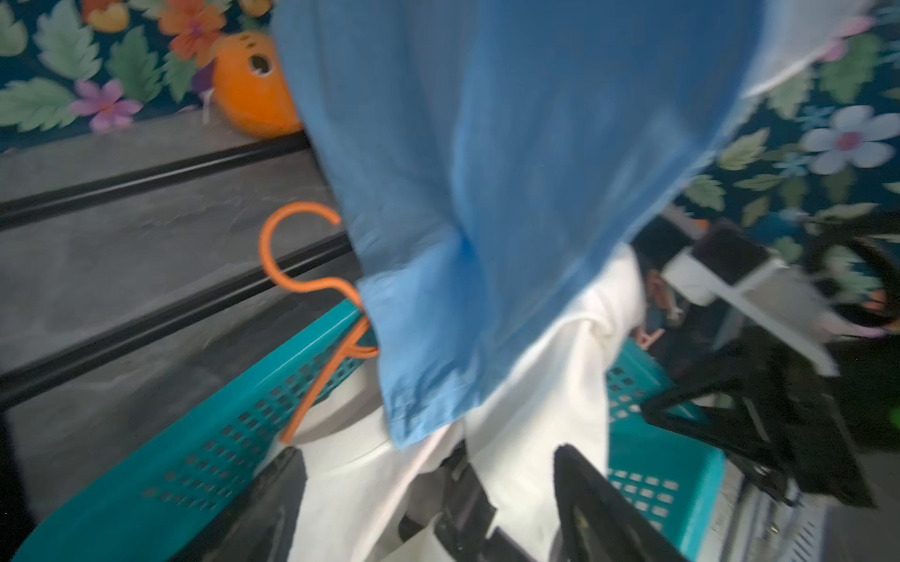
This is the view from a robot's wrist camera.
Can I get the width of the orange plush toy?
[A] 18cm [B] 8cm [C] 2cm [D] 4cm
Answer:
[B]
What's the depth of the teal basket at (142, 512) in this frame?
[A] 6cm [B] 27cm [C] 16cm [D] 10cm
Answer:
[C]
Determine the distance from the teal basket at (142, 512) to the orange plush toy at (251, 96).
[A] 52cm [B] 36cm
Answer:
[B]
